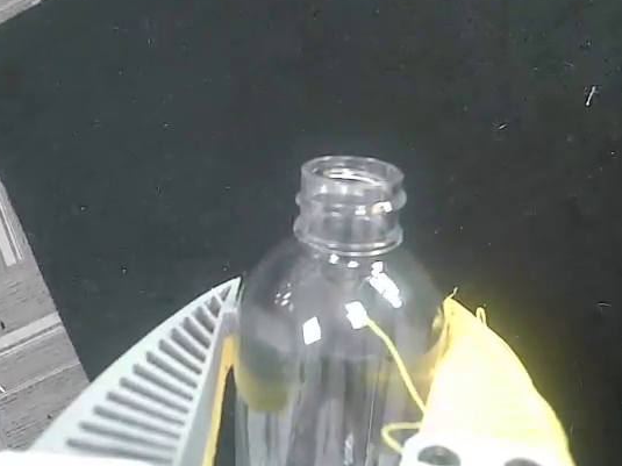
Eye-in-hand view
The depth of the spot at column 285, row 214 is 10 in.
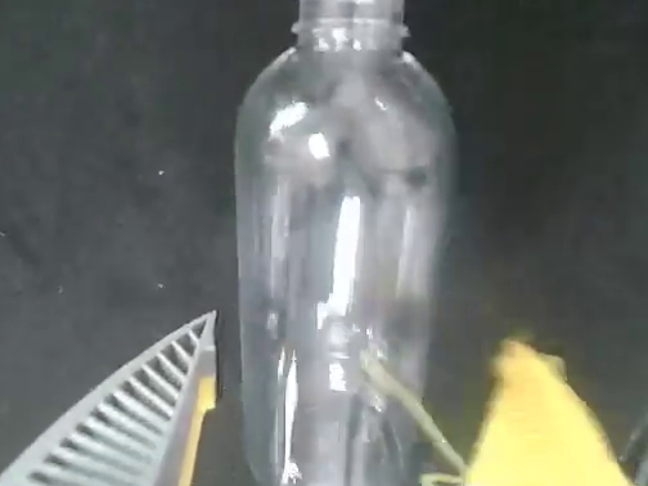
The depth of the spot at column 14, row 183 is 6 in.
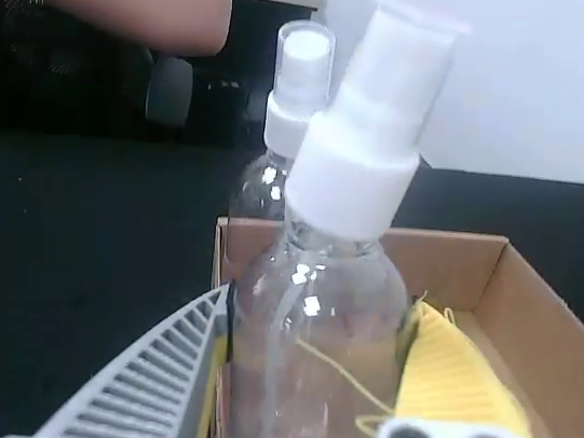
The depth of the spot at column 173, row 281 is 11 in.
